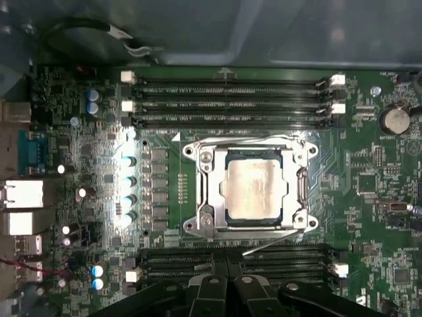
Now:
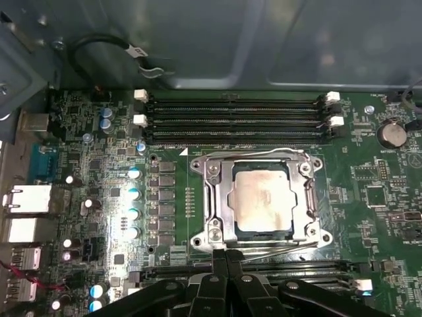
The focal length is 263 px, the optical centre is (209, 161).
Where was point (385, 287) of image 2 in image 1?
[361, 266]
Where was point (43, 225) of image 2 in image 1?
[40, 216]
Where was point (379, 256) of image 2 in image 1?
[360, 239]
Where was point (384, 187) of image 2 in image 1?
[377, 175]
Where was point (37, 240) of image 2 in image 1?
[36, 231]
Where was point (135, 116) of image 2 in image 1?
[123, 103]
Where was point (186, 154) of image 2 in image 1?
[178, 139]
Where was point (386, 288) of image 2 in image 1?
[362, 267]
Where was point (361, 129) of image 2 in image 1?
[363, 113]
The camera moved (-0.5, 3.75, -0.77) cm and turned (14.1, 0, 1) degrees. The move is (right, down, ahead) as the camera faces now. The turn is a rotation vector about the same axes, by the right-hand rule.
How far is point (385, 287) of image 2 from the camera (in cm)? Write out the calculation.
Same point in image 1: (361, 266)
Lens distortion: small
Corrected for the turn = (361, 266) rotated by (-14.1, 0, -1) degrees = (386, 348)
Shift in y = 348 − 287 = 61 px
Pixels from centre = 348 − 161 = 187 px
Depth = (focal length × move down − pixels from centre × move ahead) ÷ shift = (263 × 3.75 − 187 × (-0.77)) ÷ 61 = (986.25 − (-143.99)) ÷ 61 = 1130.24 ÷ 61 = 18.5 cm
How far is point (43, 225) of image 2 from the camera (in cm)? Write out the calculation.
Same point in image 1: (40, 216)
Lens distortion: small
Corrected for the turn = (40, 216) rotated by (-14.1, 0, -1) degrees = (26, 292)
Shift in y = 292 − 225 = 67 px
Pixels from centre = 292 − 161 = 131 px
Depth = (focal length × move down − pixels from centre × move ahead) ÷ shift = (263 × 3.75 − 131 × (-0.77)) ÷ 67 = (986.25 − (-100.87)) ÷ 67 = 1087.12 ÷ 67 = 16.2 cm
